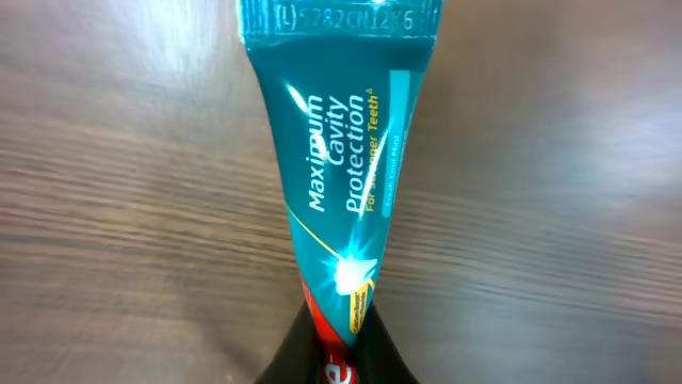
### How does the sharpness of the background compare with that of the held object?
The background is blurry, while the held object is in sharper focus.

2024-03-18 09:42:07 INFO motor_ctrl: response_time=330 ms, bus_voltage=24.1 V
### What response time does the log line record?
The log line records a response time of 330 ms.

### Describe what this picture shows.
A dark two-fingered gripper holds a teal and red toothpaste tube in front of a blurry brown wood-grain surface.

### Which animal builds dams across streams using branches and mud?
The beaver

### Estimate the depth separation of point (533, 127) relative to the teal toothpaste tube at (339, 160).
Around 5.4 centimetres deeper.

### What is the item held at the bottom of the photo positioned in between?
Two dark gripper fingers

